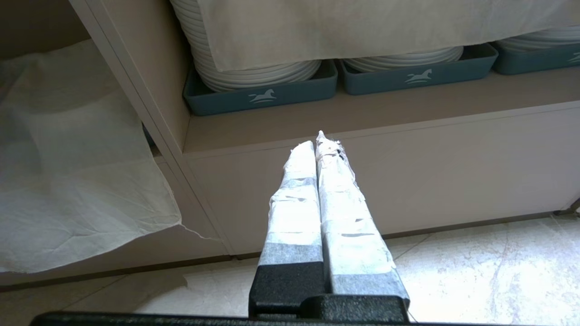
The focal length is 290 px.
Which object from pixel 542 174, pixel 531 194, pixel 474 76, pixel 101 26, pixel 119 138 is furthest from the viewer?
pixel 531 194

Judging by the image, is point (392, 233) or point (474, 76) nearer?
point (474, 76)

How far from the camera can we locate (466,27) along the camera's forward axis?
1.493 feet

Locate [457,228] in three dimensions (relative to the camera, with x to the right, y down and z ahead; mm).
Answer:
(471, 181, 812)

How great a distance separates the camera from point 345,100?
52.1 centimetres

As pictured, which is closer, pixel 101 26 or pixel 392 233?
pixel 101 26

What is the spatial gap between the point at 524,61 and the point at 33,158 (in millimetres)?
830

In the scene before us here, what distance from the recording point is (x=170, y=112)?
0.440 m

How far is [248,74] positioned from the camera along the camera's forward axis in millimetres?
481

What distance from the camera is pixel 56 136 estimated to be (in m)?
0.434

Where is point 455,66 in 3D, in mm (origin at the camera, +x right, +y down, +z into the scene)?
(287, -171, 502)

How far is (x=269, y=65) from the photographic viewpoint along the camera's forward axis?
18.20 inches

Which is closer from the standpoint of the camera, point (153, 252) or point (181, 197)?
point (181, 197)

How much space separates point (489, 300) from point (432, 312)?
14.9 cm

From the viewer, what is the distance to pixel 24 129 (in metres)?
0.441

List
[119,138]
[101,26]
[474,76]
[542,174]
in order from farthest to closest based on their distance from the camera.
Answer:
[542,174]
[474,76]
[119,138]
[101,26]

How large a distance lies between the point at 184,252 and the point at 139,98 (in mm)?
453

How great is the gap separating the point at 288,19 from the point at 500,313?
79.6 centimetres

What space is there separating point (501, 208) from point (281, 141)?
653 mm

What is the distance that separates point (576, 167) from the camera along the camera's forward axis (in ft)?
2.158

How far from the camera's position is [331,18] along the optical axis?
0.417 metres

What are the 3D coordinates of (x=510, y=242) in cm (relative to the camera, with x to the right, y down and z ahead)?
(61.5, 21.7, 80.1)

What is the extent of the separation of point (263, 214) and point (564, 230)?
0.860 meters
